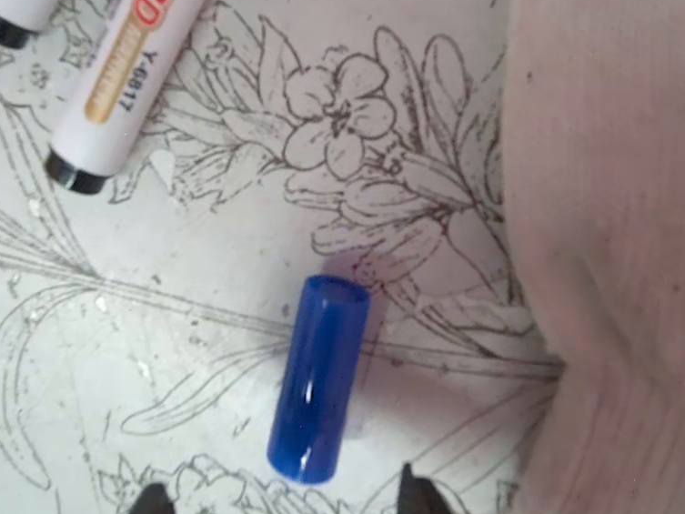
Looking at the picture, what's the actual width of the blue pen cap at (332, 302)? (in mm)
The blue pen cap at (332, 302) has a width of 12 millimeters.
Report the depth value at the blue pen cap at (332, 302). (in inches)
The blue pen cap at (332, 302) appears at a camera distance of 4.3 inches.
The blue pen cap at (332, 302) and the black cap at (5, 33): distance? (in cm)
distance from the blue pen cap at (332, 302) to the black cap at (5, 33) is roughly 7.5 centimeters
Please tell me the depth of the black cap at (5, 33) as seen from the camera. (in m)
The depth of the black cap at (5, 33) is 0.113 meters.
